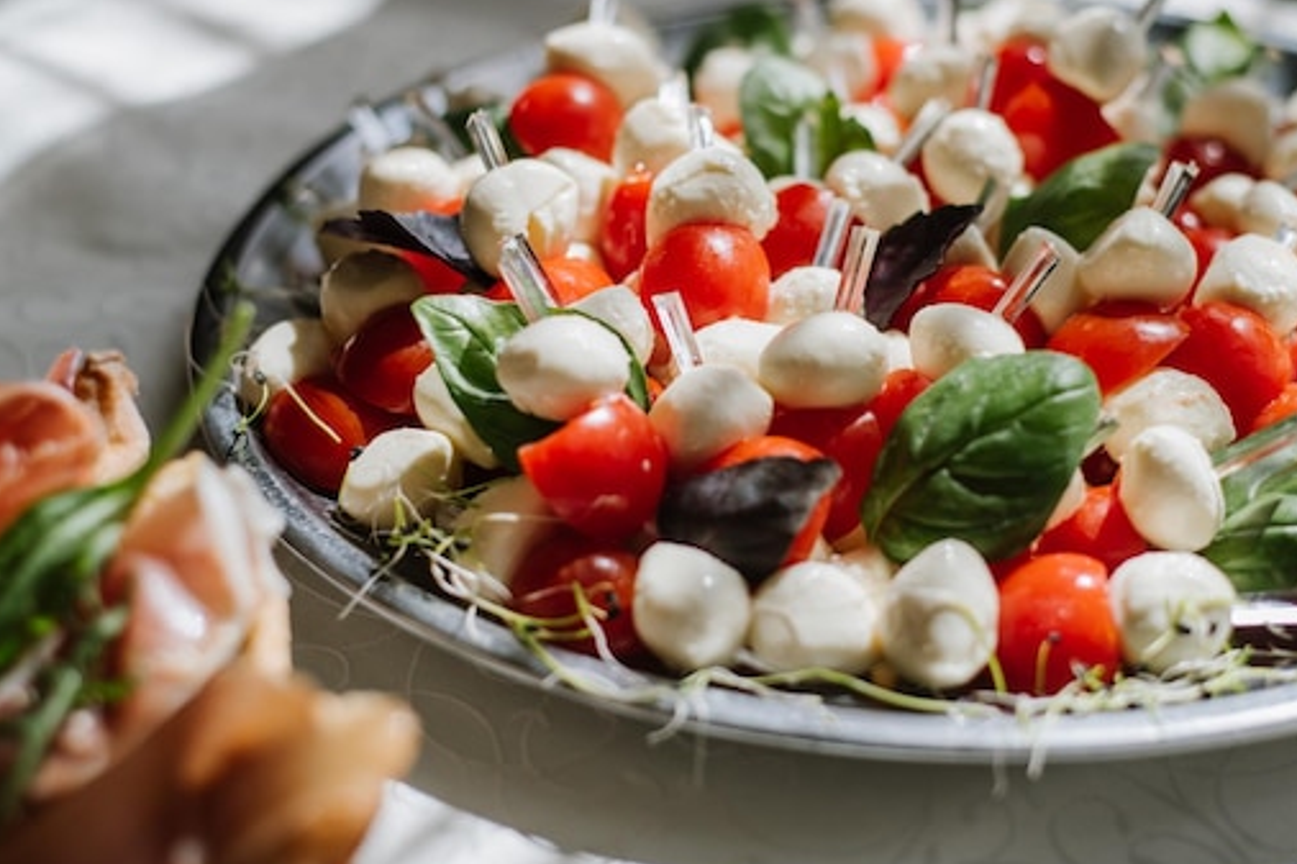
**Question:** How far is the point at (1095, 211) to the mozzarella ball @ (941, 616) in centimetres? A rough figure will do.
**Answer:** 15

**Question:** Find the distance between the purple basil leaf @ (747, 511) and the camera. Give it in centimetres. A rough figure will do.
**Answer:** 50

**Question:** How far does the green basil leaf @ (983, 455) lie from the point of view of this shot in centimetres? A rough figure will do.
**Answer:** 51

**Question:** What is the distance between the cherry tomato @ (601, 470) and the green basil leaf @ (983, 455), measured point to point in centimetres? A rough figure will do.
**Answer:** 7

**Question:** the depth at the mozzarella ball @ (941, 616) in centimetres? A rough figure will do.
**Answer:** 49

